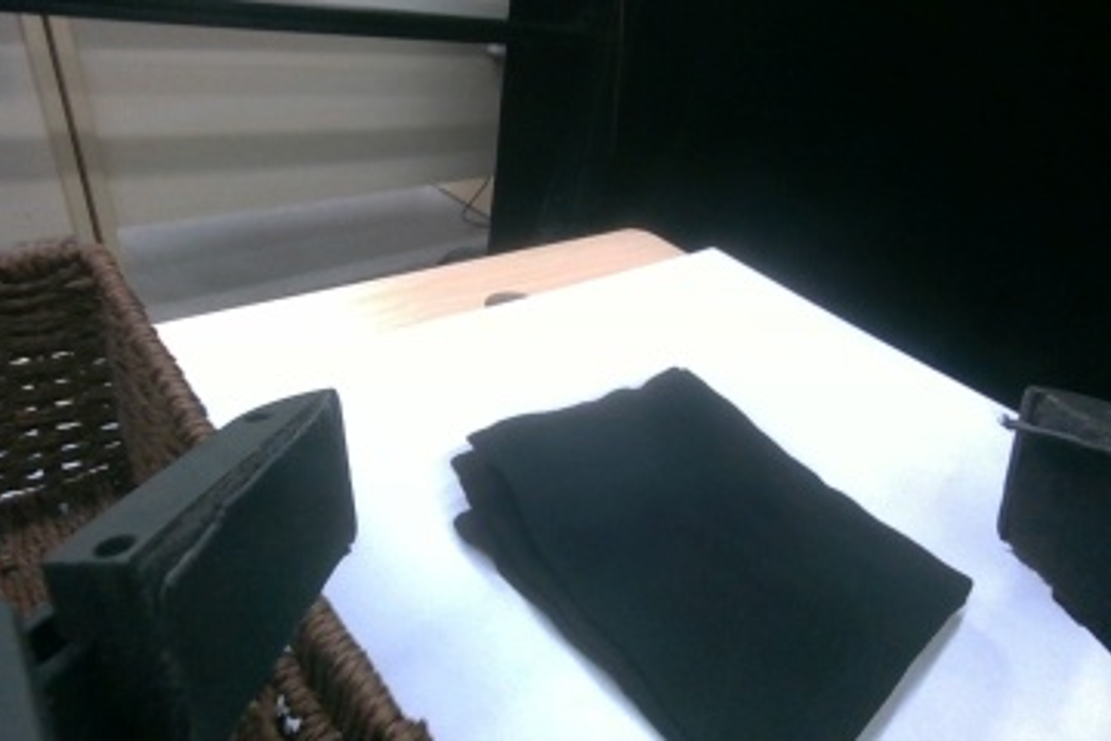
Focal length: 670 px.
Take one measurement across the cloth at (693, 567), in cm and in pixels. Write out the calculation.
Real size: about 21.8 cm
Endpoints: (499, 423), (878, 705)
Size in the image = sqrt((878 - 499)^2 + (705 - 423)^2) = 472 px
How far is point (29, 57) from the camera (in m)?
1.069
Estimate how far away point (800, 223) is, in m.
0.996
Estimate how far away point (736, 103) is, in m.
1.058
